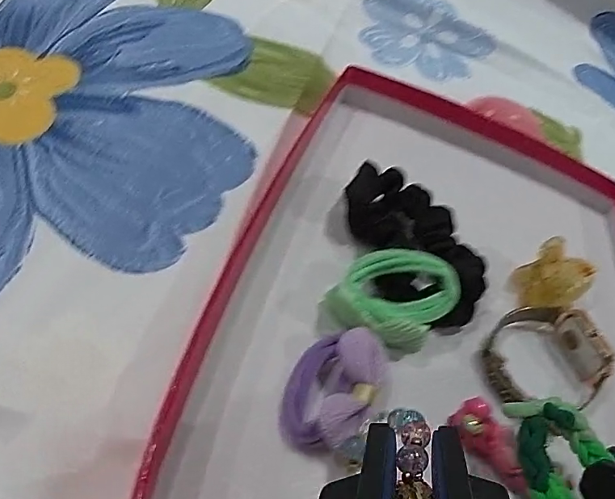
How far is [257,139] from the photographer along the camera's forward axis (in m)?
0.255

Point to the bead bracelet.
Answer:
(410,475)

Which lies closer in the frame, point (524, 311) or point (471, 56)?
point (524, 311)

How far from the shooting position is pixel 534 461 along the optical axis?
0.150 m

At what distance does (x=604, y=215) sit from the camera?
0.311m

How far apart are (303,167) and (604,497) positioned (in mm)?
208

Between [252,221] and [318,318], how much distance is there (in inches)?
1.88

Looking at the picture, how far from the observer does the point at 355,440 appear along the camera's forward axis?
6.52 inches

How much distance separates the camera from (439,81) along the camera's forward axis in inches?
13.96

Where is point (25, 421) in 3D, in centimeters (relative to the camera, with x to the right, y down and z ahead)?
(-9.6, 5.1, 13.9)

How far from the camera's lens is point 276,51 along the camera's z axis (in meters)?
0.308

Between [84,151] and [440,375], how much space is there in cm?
19.3

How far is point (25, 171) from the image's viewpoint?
20.2 cm

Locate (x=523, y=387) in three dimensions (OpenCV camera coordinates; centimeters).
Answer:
(9.6, 6.2, 20.2)

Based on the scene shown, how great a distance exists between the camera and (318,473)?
0.520 ft

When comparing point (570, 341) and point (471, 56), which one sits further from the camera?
point (471, 56)

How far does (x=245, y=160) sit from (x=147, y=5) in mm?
154

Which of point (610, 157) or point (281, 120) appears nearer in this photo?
point (281, 120)
